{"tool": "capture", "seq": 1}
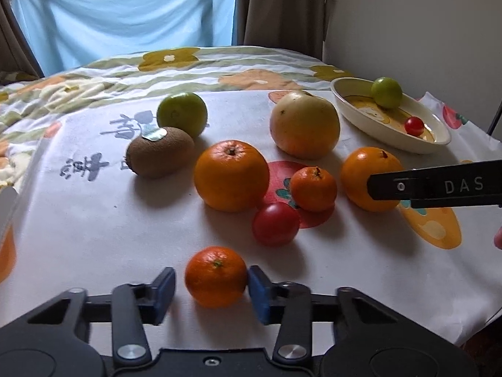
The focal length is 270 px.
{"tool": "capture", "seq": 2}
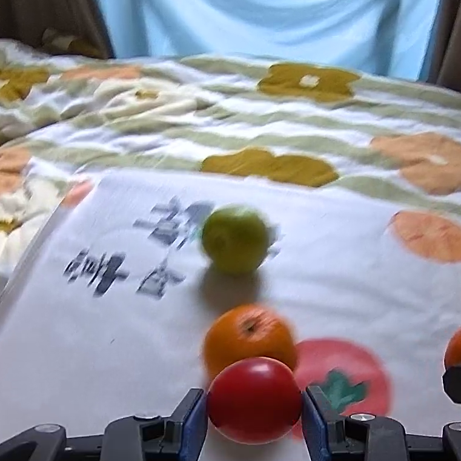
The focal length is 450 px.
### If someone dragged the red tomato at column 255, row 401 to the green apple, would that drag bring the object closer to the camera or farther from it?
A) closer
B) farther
B)

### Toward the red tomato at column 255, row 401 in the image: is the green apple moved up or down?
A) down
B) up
A)

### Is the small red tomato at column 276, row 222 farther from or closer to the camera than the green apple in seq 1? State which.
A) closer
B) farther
A)

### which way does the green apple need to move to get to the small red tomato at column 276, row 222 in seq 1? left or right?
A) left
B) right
B)

